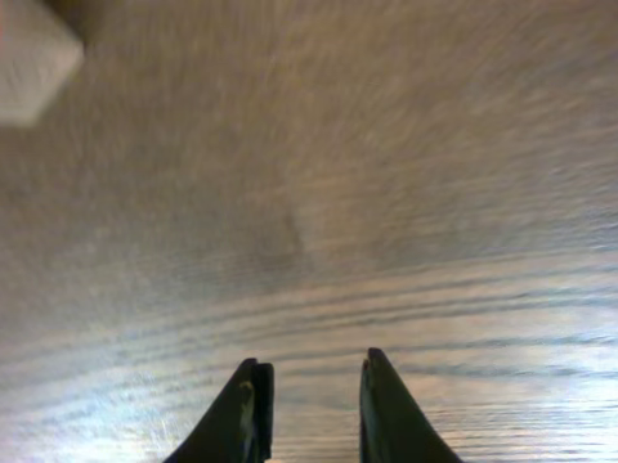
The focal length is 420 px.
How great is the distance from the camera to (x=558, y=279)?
0.115 meters

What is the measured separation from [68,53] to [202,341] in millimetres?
95

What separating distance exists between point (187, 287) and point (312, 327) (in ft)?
0.136

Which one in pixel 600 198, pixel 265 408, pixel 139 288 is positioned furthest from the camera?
pixel 139 288

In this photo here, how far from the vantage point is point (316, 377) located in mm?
132

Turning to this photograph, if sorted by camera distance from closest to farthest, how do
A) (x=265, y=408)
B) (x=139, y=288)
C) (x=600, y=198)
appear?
(x=265, y=408) → (x=600, y=198) → (x=139, y=288)

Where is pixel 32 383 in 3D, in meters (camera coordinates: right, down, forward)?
(-0.100, 0.055, 0.148)

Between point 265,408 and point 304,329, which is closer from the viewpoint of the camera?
point 265,408

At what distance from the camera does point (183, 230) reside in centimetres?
12.8

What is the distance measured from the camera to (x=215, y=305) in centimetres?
13.2

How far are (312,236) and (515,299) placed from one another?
0.197ft

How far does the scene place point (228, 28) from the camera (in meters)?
0.115

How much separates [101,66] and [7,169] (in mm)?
48

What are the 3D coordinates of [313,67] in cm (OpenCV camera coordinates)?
(0.1, -4.5, 11.4)

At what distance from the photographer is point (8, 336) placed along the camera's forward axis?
146 millimetres

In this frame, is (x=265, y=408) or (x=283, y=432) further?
(x=283, y=432)

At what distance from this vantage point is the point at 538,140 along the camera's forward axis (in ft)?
0.359

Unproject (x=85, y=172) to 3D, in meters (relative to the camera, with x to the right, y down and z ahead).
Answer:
(-0.070, -0.018, 0.129)

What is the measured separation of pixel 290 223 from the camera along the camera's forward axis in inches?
4.85

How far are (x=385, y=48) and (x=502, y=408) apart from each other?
0.358 ft

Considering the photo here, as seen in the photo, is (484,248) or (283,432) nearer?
(484,248)

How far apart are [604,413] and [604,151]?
0.075 metres

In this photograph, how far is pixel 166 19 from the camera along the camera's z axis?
117 millimetres
